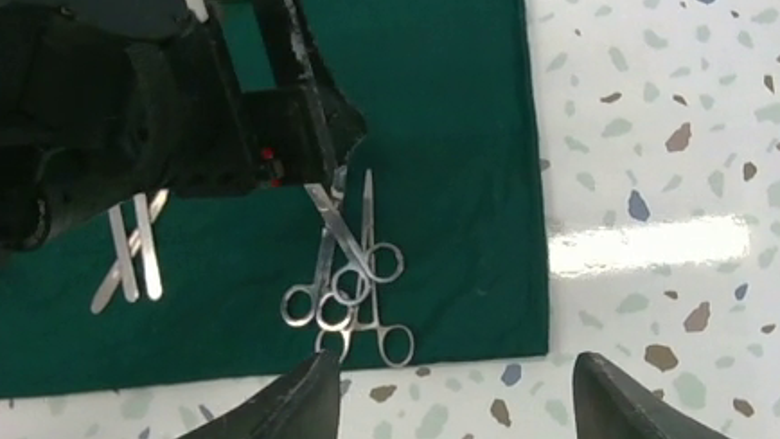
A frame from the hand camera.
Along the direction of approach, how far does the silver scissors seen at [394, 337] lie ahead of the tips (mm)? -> 200mm.
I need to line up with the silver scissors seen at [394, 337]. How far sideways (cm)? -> 4.5cm to the left.
